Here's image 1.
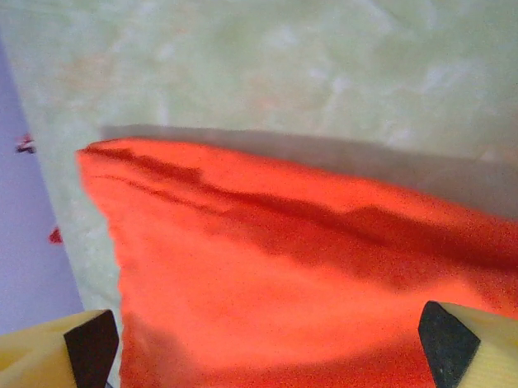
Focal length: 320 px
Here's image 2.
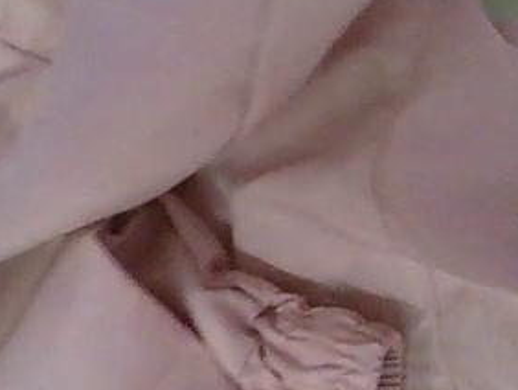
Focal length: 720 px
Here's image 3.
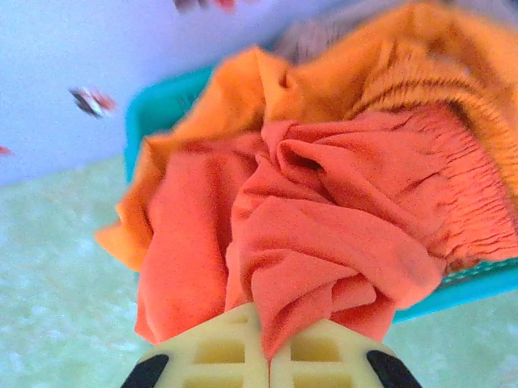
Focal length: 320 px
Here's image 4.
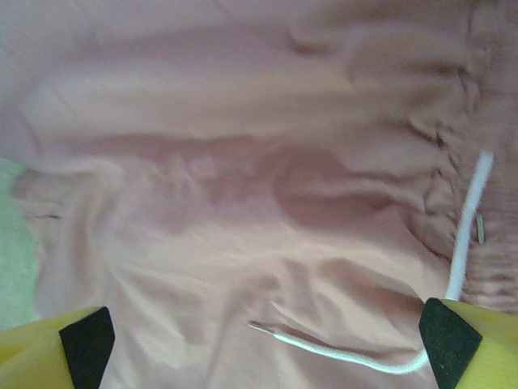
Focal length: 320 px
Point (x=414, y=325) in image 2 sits 21.3 centimeters from the camera.
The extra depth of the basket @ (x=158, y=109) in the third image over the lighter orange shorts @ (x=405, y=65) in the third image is 9.7 centimeters.
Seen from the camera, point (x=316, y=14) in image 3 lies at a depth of 29.1 centimeters.
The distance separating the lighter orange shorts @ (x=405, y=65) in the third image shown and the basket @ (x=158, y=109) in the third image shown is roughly 22.5 centimeters.
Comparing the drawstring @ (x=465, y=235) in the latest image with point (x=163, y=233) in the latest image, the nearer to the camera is the drawstring @ (x=465, y=235) in the latest image.
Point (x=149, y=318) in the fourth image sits 29.4 centimeters from the camera.
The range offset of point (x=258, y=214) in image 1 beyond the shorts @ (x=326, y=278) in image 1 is 3.1 centimeters.
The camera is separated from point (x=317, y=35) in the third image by 27.4 centimeters.
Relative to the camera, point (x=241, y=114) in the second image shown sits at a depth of 18.0 centimeters.
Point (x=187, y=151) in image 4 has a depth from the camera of 26.1 centimeters.
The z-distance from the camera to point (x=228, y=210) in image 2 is 22.9 centimeters.
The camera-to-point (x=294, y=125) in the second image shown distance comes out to 20.2 centimeters.
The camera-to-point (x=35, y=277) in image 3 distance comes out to 36.7 centimeters.
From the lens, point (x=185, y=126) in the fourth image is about 26.1 centimeters away.
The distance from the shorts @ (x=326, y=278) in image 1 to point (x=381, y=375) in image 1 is 5.2 centimeters.
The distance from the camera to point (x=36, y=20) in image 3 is 24.3 centimeters.
